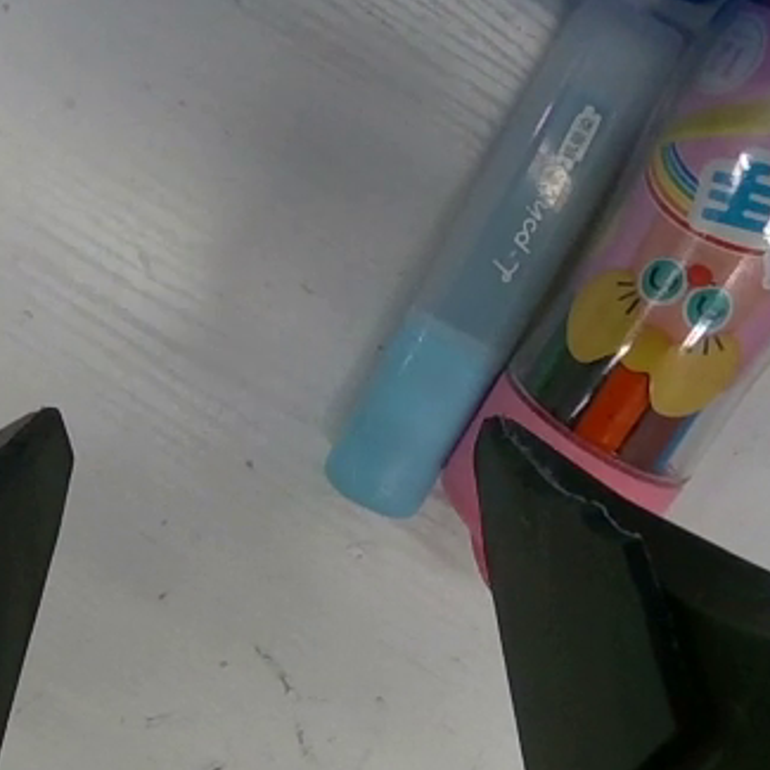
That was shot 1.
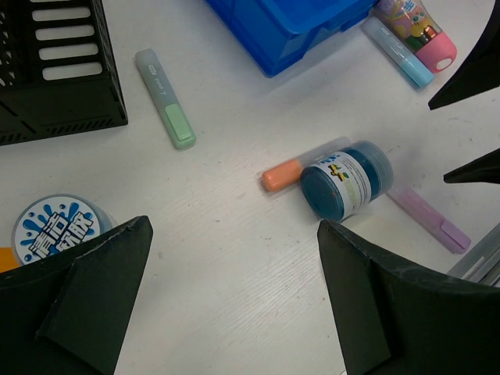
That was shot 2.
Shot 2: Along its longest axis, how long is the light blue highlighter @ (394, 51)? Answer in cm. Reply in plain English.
Around 11.8 cm long.
